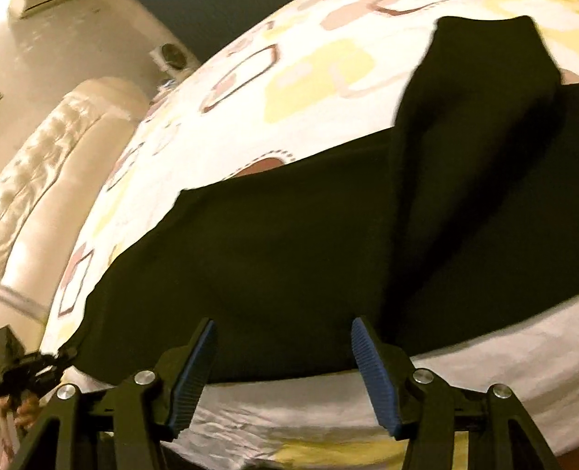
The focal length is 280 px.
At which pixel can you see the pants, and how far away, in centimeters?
(285, 266), 20.7 centimeters

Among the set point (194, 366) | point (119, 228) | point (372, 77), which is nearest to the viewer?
point (194, 366)

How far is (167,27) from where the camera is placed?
2199 millimetres

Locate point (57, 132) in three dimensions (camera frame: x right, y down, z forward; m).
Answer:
(-1.294, -0.602, 1.109)

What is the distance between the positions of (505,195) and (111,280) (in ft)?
1.60

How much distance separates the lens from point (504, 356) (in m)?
0.10

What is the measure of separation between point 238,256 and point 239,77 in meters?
0.58

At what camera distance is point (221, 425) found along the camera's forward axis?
7.28 inches

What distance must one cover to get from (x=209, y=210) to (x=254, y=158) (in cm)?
8.5

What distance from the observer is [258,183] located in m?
0.27

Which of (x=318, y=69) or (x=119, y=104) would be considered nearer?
(x=318, y=69)

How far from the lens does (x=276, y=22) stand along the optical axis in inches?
35.17

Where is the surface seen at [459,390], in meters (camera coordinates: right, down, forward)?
(0.054, 0.048, 0.067)

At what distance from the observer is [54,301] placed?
80.1 cm

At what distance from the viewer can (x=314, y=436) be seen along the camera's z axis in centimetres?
14.2

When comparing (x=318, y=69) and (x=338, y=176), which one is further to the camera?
(x=318, y=69)

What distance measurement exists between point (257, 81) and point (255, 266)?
1.476 ft

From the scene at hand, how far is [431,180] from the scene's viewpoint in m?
0.15

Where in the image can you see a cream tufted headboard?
(9,211)
